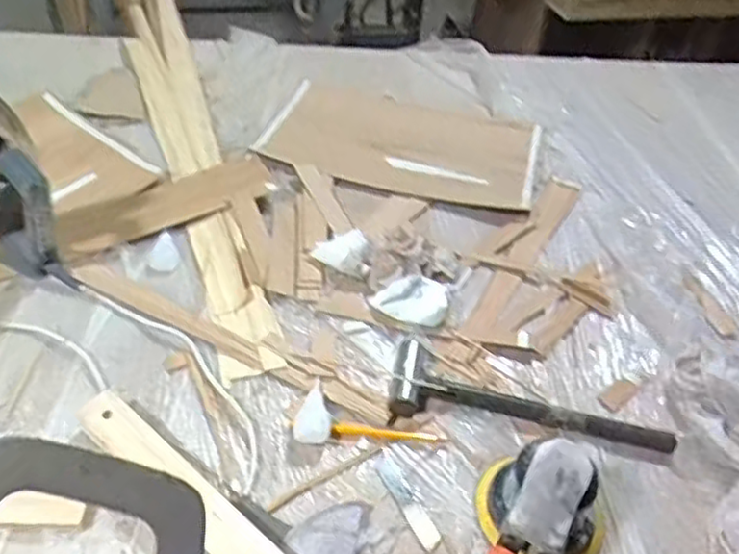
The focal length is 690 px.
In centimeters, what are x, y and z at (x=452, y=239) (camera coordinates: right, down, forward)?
(11.6, -5.2, 95.6)

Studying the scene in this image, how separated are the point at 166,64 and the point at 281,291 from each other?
2.226 feet

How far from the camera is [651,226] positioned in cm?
96.3

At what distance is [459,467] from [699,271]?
458mm

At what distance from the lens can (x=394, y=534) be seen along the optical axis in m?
0.61

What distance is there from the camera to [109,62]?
1.34 m

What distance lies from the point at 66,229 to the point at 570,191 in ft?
2.41

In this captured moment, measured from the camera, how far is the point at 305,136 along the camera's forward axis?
45.07 inches

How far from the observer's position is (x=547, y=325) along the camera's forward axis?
820 mm

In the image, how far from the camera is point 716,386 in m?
0.71

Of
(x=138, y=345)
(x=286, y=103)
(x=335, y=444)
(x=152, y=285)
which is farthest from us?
(x=286, y=103)

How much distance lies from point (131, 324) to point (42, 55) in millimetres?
791

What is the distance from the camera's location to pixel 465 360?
2.565 feet

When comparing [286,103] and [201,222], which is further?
[286,103]

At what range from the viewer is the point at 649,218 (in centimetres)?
98.0

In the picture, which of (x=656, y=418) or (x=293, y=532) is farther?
(x=656, y=418)

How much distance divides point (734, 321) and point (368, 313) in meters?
0.45

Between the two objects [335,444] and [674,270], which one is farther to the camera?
[674,270]

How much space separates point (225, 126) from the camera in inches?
45.01

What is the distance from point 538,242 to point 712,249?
0.826 feet

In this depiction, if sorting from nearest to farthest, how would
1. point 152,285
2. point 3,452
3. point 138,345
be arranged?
point 3,452 → point 138,345 → point 152,285

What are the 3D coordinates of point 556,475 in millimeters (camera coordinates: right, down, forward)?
(155, 164, 566)

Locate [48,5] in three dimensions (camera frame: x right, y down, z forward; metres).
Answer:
(-0.918, -0.778, 1.960)
